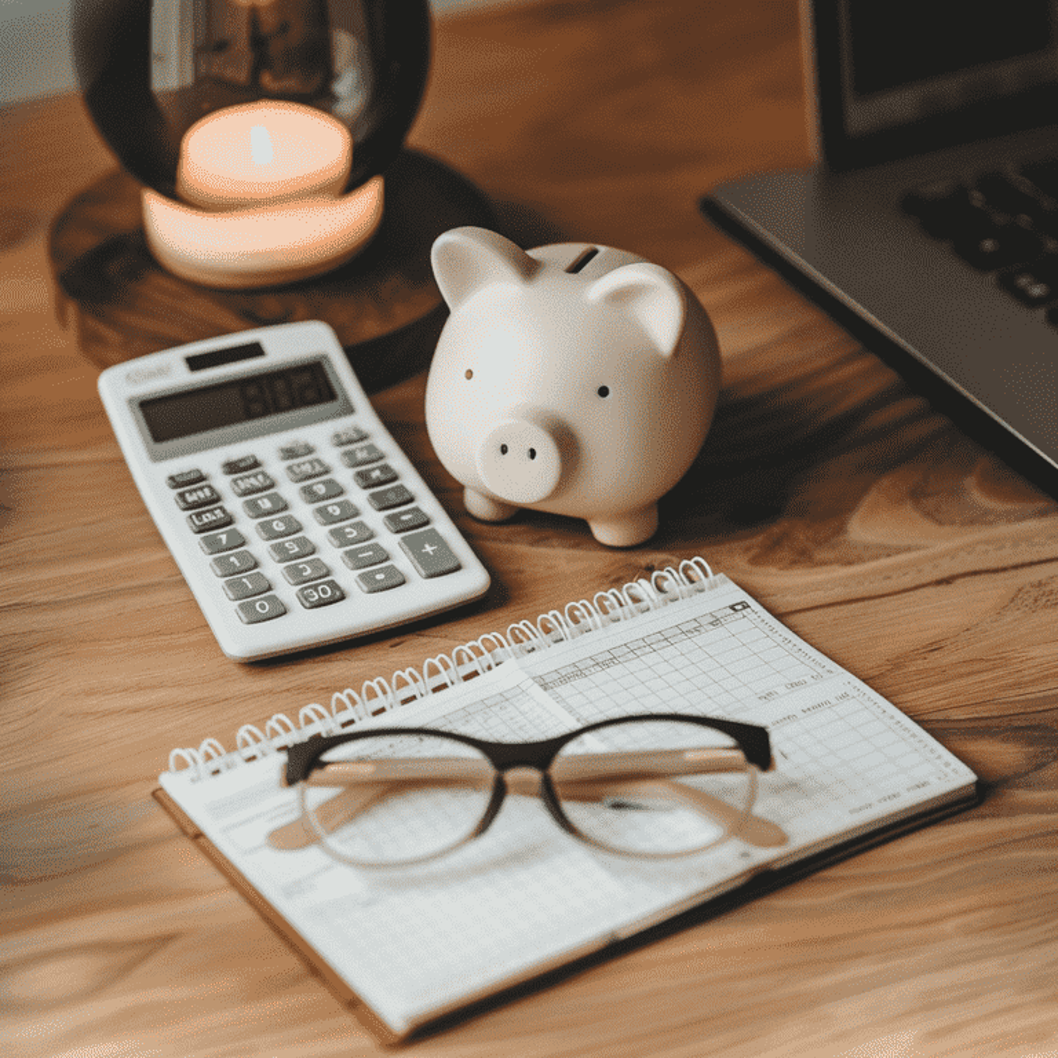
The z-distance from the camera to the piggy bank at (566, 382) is 64.7 cm.
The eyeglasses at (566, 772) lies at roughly 59.1 cm from the camera.
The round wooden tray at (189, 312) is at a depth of 77.3 cm.
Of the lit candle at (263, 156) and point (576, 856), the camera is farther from the lit candle at (263, 156).
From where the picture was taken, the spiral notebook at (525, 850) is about 58.1 cm away.
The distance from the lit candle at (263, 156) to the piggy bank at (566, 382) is 18.6 cm.
